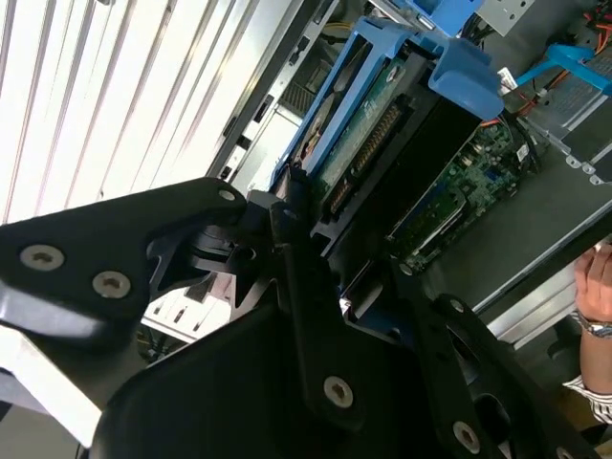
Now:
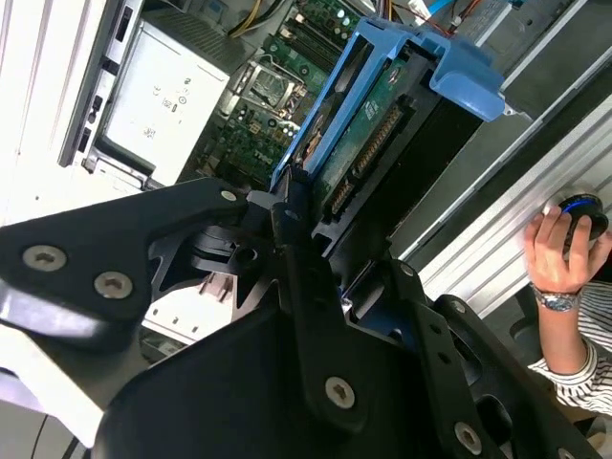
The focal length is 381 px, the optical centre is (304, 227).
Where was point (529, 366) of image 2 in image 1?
[564, 384]
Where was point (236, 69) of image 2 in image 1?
hidden
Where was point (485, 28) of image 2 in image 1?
[578, 109]
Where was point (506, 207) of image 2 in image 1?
hidden
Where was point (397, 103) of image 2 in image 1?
on the gripper
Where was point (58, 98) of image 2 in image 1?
[146, 144]
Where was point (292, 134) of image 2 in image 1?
hidden
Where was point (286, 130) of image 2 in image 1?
hidden
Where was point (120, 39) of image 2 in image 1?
[257, 121]
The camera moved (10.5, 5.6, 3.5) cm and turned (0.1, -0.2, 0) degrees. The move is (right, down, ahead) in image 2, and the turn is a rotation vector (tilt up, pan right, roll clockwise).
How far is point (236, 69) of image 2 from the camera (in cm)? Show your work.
Same point in image 1: hidden, so can't triangulate
Estimated depth ≈ 34.6 cm
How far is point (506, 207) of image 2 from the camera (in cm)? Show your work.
Same point in image 1: hidden, so can't triangulate
Estimated depth ≈ 55.0 cm
